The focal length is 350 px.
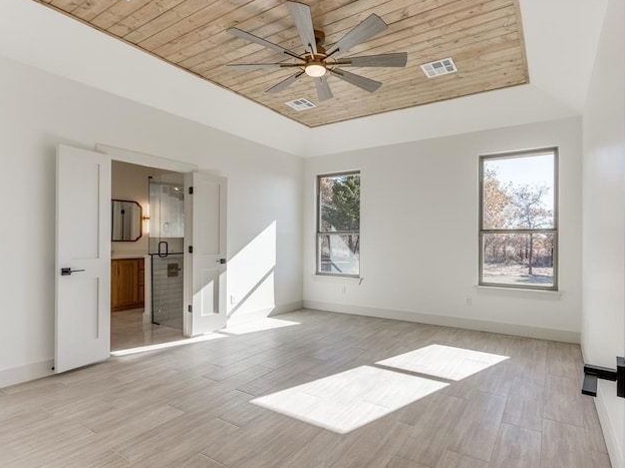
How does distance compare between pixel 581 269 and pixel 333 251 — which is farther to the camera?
pixel 333 251

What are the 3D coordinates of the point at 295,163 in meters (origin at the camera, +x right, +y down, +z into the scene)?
(-0.34, -1.39, 6.98)

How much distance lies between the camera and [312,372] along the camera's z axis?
3.65 m

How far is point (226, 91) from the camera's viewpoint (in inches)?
187

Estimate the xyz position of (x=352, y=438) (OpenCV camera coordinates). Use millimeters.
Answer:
(277, 1413, 2433)

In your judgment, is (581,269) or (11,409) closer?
(11,409)

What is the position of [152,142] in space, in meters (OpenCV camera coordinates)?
(-2.03, -1.16, 4.50)

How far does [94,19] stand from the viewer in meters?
3.18

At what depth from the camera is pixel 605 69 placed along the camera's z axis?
2563 millimetres

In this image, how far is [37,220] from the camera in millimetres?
3463

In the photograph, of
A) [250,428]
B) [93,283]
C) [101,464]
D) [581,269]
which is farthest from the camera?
[581,269]

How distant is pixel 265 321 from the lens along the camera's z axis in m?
5.91

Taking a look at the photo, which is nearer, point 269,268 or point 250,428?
point 250,428

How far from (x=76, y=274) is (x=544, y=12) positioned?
495cm

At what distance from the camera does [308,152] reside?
23.1 ft

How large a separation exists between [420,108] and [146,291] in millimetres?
5184

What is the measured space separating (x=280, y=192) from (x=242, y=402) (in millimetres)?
4229

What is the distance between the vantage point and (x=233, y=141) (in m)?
5.62

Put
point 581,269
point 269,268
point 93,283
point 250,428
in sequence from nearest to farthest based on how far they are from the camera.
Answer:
point 250,428 < point 93,283 < point 581,269 < point 269,268

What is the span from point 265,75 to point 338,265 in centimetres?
374

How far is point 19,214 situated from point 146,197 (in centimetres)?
422

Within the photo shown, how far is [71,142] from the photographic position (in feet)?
12.2

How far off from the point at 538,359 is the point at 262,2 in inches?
183
